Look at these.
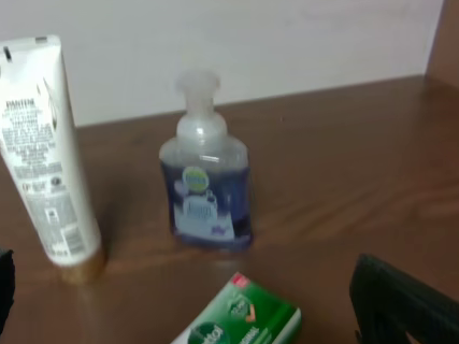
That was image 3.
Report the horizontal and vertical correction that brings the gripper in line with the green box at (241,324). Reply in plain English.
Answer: For a straight-on approach to the green box at (241,324), shift the end effector 3.9 centimetres right and 11.8 centimetres down.
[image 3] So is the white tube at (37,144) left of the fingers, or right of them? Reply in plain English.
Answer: Measured against the claw, the white tube at (37,144) lies left.
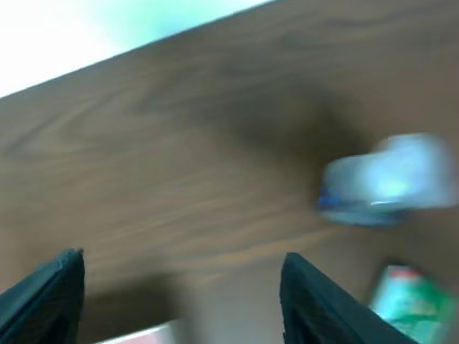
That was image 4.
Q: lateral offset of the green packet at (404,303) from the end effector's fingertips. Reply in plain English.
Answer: Centering the tool tip on the green packet at (404,303) calls for a sideways translation of 21.8 centimetres right.
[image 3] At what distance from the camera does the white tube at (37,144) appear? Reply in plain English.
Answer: In camera coordinates, the white tube at (37,144) has a depth of 24.9 centimetres.
